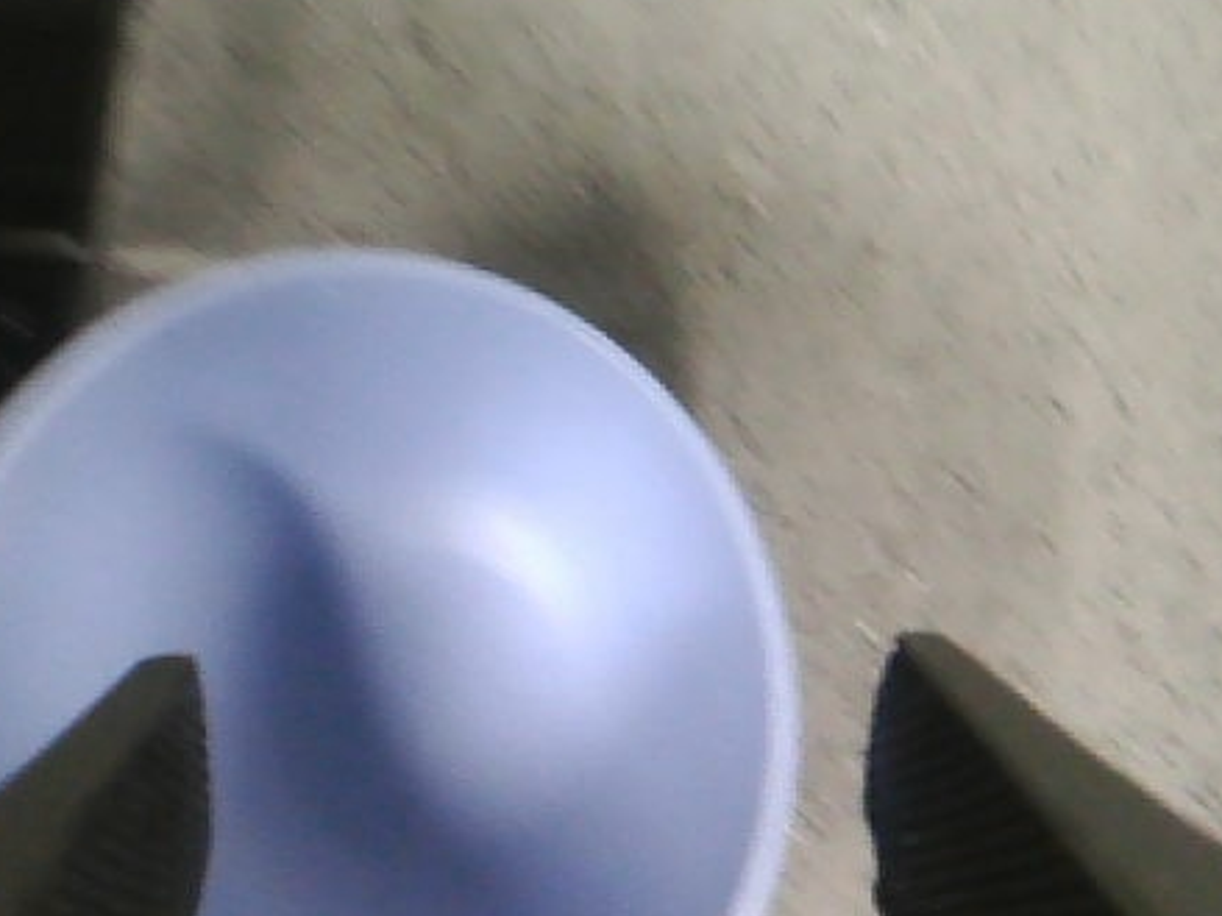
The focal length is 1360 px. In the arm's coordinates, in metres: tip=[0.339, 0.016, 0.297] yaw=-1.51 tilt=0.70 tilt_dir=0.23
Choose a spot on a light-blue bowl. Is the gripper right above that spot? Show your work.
Light-blue bowl: pixel (457, 563)
Spot straight below the gripper: (668, 790)
Gap right in the image ~ -0.042 m
Gap up in the image ~ 0.047 m
Image right, in the arm's axes = (cos(yaw), sin(yaw)) = (cos(-1.51), sin(-1.51)) = (0.061, -0.998)
Image up, in the arm's axes = (-sin(yaw), cos(yaw)) = (0.998, 0.061)
Move = gap right * image right + gap up * image up = -0.042 * (0.061, -0.998) + 0.047 * (0.998, 0.061) = (0.044, 0.045) m
New position = tip + move = (0.339, 0.016) + (0.044, 0.045) = (0.383, 0.061) m
Length of the move = sqrt(0.044**2 + 0.045**2) = 0.063 m
Lined up (within 0.02 m)? 0.063 >= 0.02, so no
